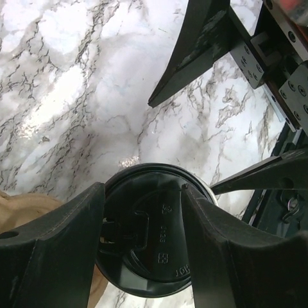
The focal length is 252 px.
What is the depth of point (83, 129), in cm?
26.5
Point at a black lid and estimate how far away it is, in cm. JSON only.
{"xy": [145, 250], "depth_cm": 15.3}
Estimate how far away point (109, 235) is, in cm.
15.0
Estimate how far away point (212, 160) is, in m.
0.348
